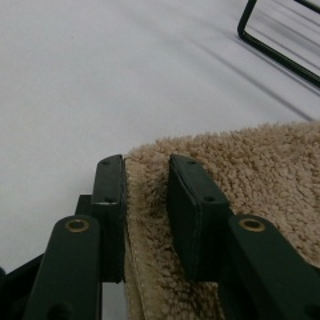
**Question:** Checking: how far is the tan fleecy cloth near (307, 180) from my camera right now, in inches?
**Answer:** About 4.1in.

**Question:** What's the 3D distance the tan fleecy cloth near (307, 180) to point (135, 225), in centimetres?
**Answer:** About 6.0cm.

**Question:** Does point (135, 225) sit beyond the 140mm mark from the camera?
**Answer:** No.

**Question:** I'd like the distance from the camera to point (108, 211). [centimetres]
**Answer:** About 7.1cm.

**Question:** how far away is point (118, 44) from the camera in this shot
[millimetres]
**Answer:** About 165mm.

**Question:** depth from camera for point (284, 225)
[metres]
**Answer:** About 0.097m.

